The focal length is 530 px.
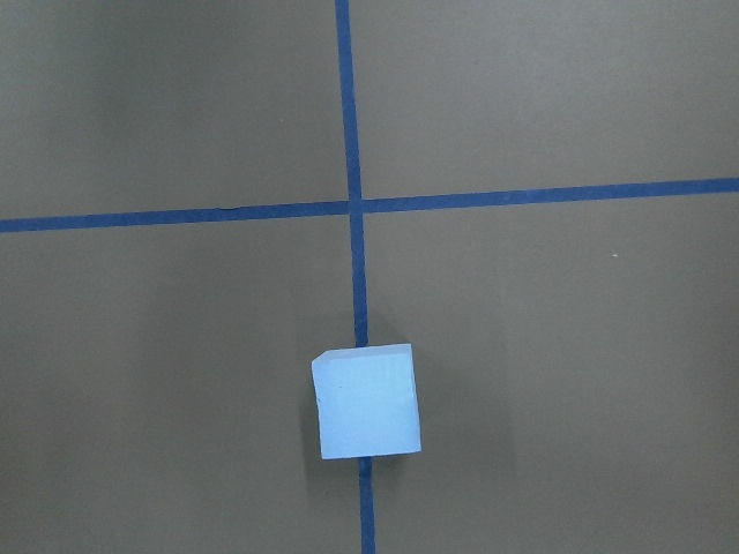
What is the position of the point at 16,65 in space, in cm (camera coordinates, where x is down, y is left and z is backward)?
(-16.6, 27.9, -41.8)

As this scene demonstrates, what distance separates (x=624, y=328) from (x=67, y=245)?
16.40 inches

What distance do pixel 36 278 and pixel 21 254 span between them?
23 mm

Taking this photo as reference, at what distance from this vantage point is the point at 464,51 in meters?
0.388

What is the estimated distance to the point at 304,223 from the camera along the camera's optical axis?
1.293 feet

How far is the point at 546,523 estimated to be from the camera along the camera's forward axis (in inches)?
14.63

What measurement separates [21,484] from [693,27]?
0.599m

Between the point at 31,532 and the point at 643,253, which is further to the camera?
the point at 31,532

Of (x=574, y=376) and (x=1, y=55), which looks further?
(x=1, y=55)

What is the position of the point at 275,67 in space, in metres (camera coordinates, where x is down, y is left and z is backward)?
(-0.156, 0.071, -0.400)

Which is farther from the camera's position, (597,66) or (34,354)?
(34,354)

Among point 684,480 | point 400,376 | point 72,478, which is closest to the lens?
point 400,376

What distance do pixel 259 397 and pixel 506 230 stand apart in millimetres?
217

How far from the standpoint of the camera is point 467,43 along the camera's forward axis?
0.388 metres

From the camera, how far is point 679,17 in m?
0.376

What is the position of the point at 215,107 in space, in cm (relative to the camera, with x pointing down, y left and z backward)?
(-12.7, 11.7, -40.3)

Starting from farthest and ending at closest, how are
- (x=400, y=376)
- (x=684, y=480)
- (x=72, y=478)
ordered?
(x=72, y=478) > (x=684, y=480) > (x=400, y=376)

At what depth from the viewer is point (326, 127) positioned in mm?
395

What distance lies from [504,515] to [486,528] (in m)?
0.015

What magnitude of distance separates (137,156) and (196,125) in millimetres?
52

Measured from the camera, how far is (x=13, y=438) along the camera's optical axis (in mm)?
408

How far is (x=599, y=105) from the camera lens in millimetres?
379

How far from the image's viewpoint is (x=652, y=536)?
36.5 centimetres
